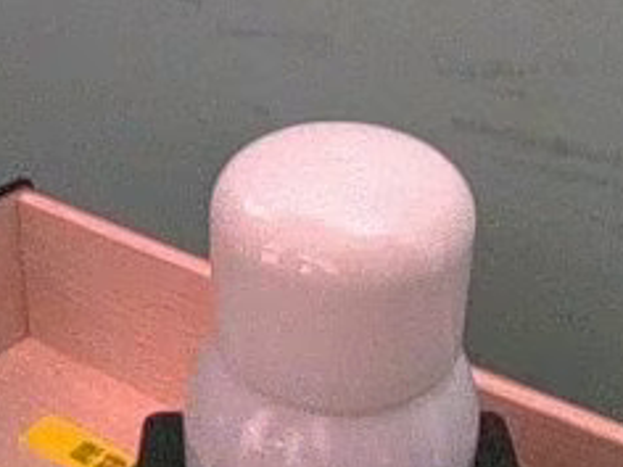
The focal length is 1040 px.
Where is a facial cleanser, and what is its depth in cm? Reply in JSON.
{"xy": [336, 283], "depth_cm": 11.8}
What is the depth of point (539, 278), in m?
0.323
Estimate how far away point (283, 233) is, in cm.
11.9
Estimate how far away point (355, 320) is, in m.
0.119
